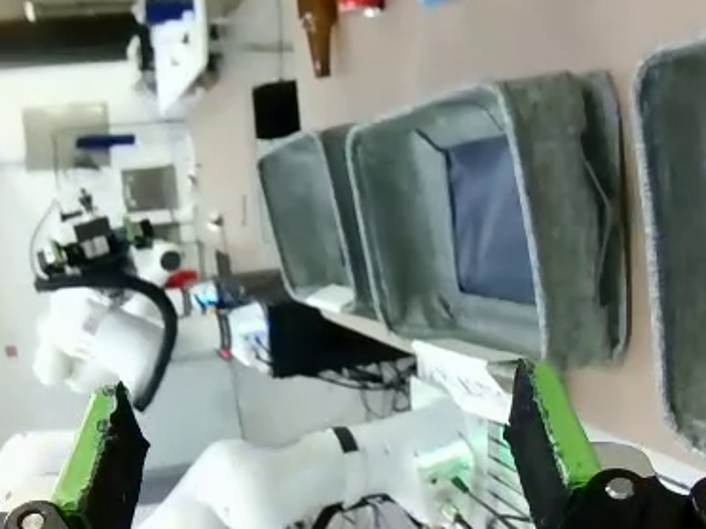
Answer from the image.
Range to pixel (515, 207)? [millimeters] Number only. 584
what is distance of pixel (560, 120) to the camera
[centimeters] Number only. 45.5
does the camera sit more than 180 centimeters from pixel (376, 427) No
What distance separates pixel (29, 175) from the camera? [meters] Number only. 4.439
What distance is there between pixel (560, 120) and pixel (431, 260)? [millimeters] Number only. 269
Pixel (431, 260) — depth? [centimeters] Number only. 69.9
